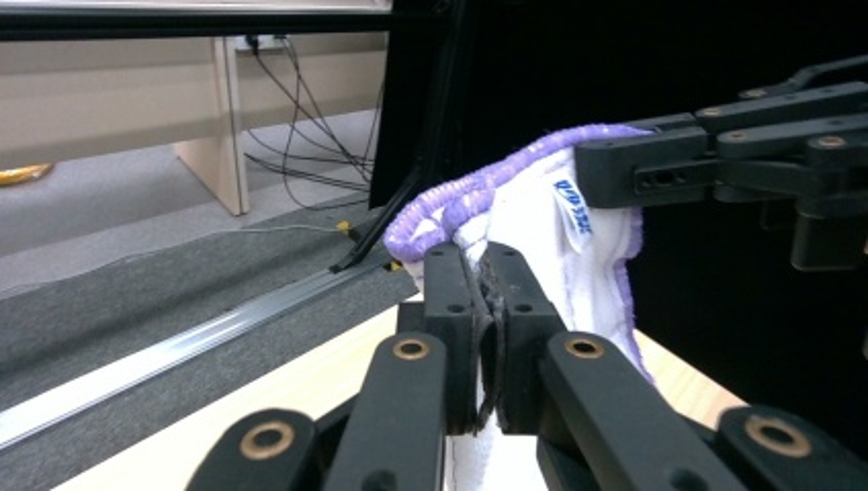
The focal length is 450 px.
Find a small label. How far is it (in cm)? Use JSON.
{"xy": [574, 209], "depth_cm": 14.7}
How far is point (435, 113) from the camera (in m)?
1.331
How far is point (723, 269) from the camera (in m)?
0.894
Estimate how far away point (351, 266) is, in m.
1.458
